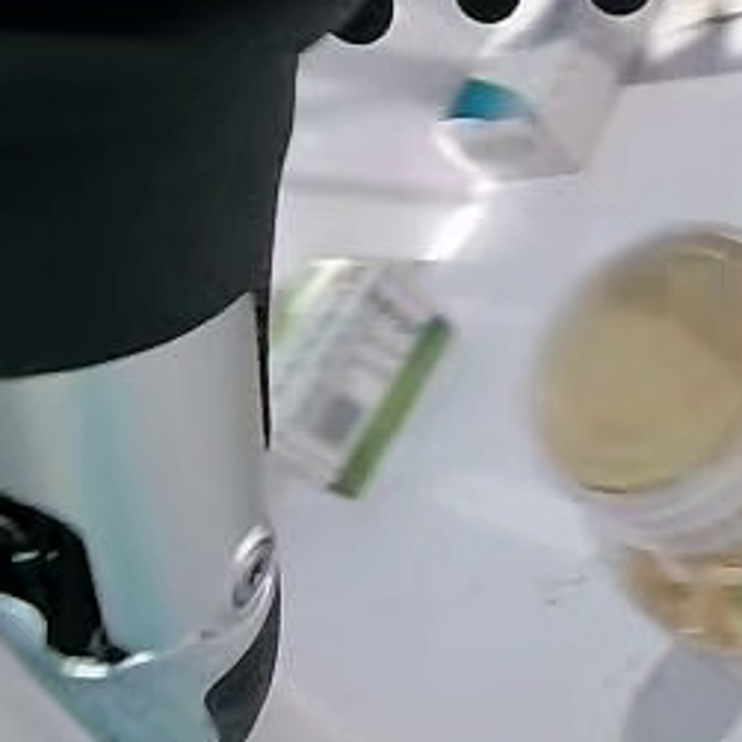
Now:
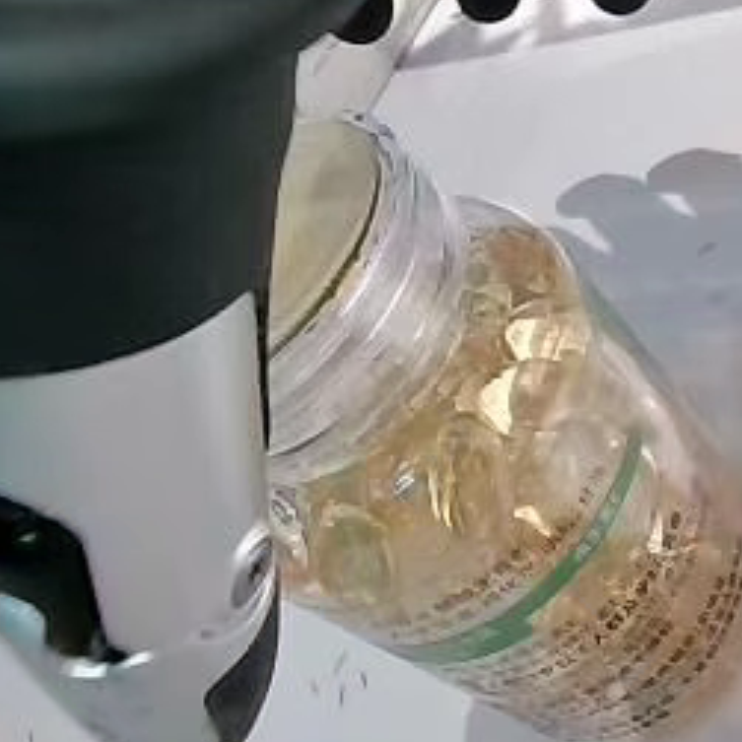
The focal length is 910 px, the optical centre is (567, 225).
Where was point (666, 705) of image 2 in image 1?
out of view
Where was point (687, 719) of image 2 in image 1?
out of view
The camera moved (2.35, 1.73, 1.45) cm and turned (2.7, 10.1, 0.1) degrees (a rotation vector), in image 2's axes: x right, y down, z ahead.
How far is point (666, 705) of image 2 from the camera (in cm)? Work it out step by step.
Same point in image 1: out of view, so can't triangulate
Estimated depth ≈ 12.9 cm
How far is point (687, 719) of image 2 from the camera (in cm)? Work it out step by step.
Same point in image 1: out of view, so can't triangulate
Estimated depth ≈ 13.0 cm
